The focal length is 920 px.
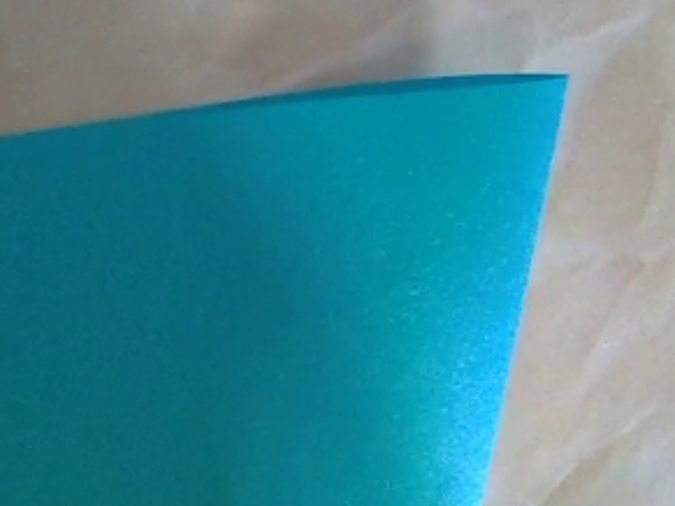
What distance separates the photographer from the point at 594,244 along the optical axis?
116mm

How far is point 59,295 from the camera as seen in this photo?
0.064 m

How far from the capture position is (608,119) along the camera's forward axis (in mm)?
109

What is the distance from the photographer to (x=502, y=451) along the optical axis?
119mm

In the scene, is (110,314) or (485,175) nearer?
(110,314)

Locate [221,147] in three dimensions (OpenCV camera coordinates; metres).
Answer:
(-0.009, -0.008, 0.070)

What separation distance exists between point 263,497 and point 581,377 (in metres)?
0.056

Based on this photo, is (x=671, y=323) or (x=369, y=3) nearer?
(x=369, y=3)

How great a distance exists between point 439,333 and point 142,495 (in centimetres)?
3.6

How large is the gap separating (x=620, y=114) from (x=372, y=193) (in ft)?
0.137

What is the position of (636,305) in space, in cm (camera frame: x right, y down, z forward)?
(4.0, 0.7, 12.9)

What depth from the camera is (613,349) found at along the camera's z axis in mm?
129

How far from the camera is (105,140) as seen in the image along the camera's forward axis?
6.3 centimetres

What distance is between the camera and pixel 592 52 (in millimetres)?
102

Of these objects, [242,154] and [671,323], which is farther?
[671,323]

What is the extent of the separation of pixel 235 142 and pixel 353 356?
0.091 ft

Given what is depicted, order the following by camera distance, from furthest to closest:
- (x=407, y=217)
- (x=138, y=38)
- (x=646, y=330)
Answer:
(x=646, y=330)
(x=407, y=217)
(x=138, y=38)

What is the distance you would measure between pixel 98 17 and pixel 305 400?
0.041 meters

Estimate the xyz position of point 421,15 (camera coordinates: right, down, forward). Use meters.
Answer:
(0.007, -0.021, 0.083)

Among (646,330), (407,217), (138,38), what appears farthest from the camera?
(646,330)

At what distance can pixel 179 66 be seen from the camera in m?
0.068

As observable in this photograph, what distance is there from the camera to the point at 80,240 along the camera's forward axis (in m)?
0.064

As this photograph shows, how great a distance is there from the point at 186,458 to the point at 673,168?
7.7 centimetres
